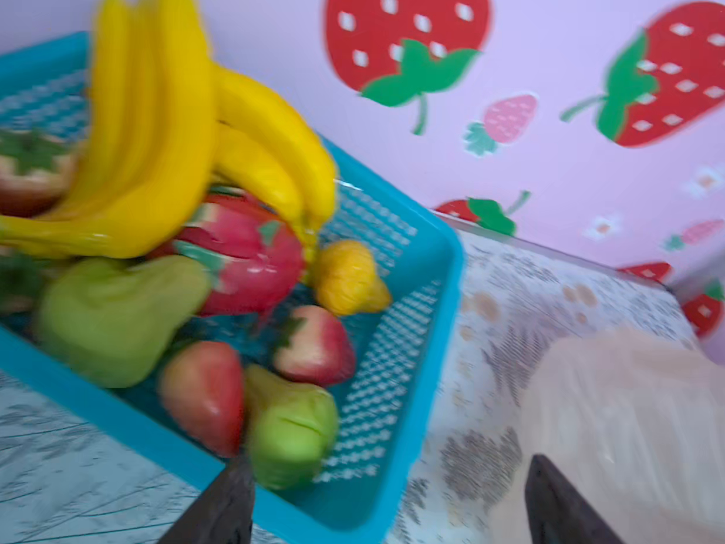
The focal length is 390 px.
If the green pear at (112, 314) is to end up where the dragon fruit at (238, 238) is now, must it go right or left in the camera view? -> right
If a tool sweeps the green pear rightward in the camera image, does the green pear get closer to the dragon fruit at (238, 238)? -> yes
